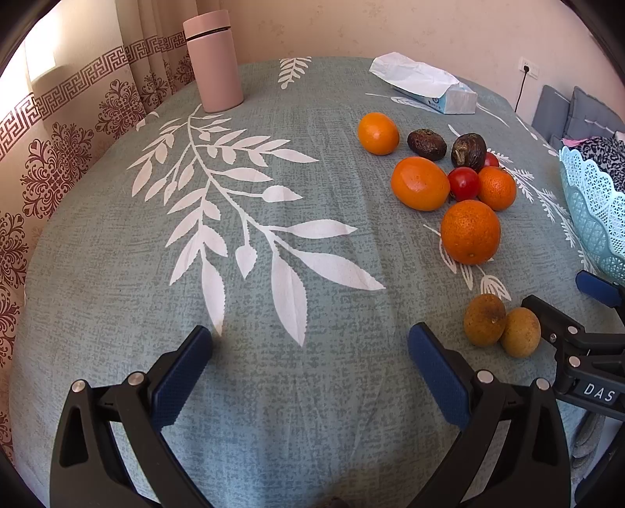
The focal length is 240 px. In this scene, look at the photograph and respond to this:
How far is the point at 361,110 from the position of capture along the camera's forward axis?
24.8 centimetres

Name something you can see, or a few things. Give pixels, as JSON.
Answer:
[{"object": "pink cylindrical bottle", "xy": [213, 61]}]

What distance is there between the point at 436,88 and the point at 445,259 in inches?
10.31

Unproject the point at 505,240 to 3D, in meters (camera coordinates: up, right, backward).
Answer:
(0.014, 0.150, -0.139)

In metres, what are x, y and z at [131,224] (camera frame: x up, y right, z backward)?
(0.029, -0.151, -0.162)

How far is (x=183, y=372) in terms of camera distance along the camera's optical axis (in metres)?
0.078

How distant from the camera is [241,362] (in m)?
0.104

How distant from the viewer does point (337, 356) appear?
105 millimetres

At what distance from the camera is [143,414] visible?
0.046 m

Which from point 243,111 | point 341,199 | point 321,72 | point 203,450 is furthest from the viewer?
point 321,72

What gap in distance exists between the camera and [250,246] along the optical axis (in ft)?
0.474

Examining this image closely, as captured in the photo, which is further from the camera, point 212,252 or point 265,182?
point 265,182

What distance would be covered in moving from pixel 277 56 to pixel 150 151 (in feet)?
2.942

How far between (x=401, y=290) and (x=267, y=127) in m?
0.212

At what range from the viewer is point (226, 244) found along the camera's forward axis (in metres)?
0.146

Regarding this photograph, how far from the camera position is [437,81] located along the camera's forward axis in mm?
228

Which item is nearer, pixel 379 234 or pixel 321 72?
pixel 379 234

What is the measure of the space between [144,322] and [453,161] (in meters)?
0.276
